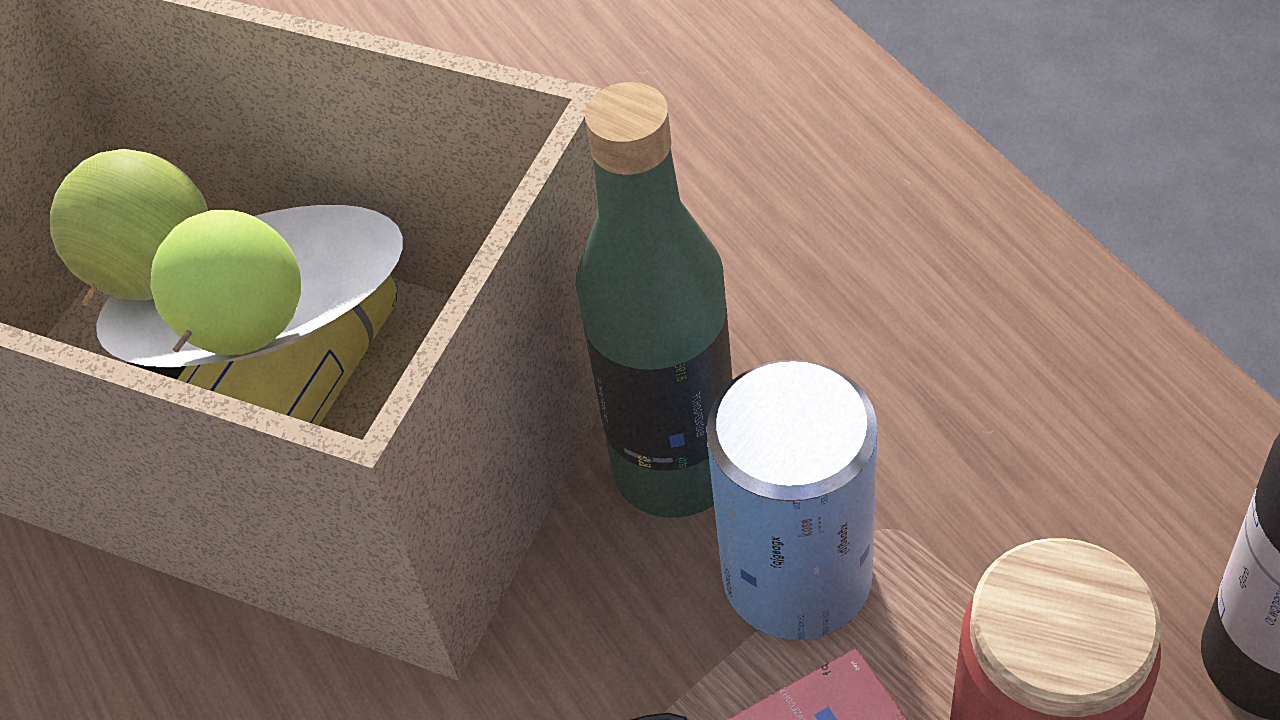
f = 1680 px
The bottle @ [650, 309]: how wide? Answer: About 58 millimetres.
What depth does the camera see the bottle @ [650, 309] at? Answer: About 653 millimetres.
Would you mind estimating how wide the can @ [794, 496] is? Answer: About 63 millimetres.
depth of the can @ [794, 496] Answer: About 630 millimetres.
